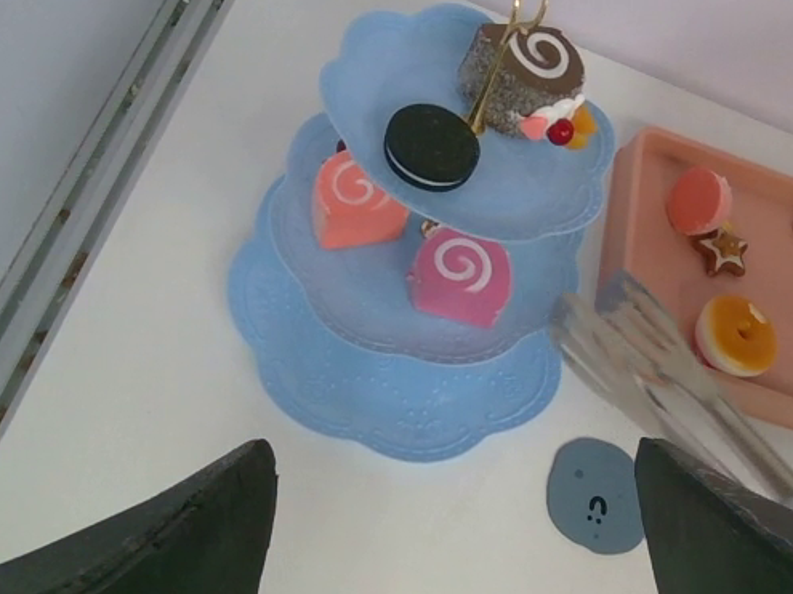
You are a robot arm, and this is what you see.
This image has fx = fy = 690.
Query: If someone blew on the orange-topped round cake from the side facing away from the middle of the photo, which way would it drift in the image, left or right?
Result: left
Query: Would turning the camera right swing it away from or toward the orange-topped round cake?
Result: toward
